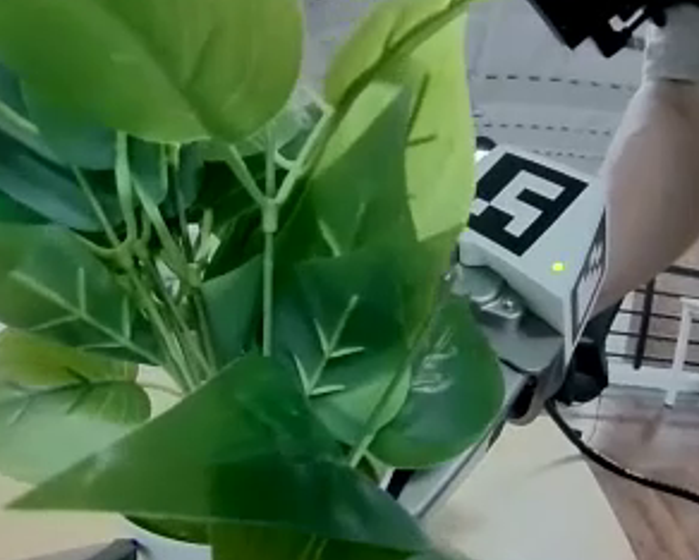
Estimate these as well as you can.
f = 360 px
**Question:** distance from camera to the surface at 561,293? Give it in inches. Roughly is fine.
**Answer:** ~6 inches.

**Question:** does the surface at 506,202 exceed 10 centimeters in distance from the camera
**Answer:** Yes.

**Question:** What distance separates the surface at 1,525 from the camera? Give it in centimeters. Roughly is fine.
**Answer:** ~14 centimeters.

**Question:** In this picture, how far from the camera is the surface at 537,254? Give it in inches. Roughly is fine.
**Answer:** ~6 inches.

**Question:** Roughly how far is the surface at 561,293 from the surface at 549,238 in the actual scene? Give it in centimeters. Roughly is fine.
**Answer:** ~3 centimeters.

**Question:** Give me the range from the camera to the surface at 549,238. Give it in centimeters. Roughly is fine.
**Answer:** ~16 centimeters.

